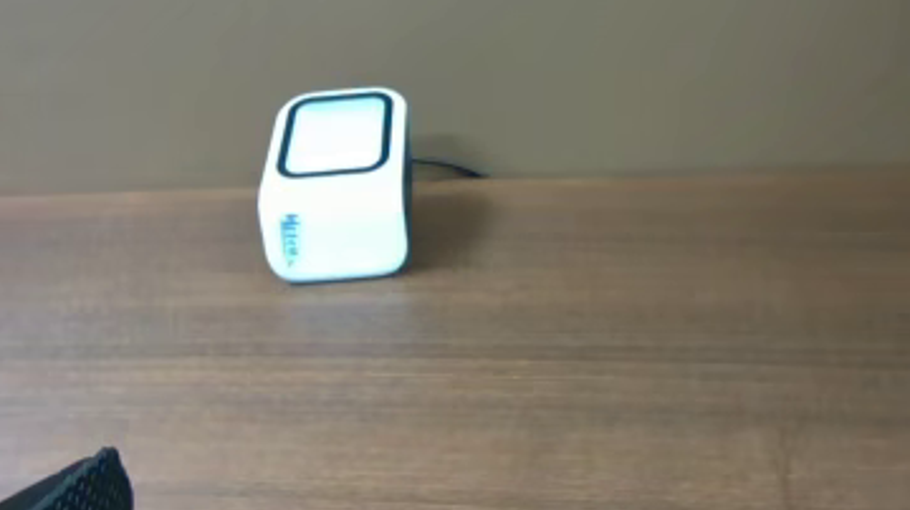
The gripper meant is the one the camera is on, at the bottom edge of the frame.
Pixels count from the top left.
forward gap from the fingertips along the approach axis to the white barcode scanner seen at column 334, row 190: 38.6cm
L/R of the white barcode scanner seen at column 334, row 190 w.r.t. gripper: left
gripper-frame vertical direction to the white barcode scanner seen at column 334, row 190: down
